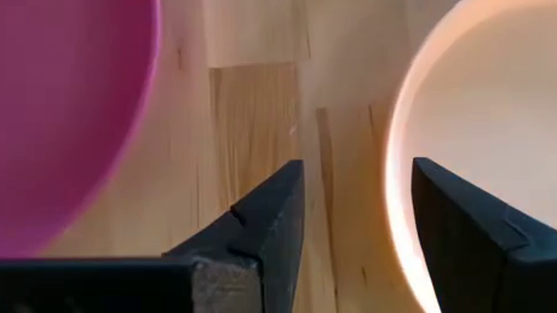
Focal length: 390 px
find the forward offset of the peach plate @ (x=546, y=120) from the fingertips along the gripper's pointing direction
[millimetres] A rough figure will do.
76 millimeters
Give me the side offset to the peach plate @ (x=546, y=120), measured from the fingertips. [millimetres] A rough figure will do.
Right 95 millimeters
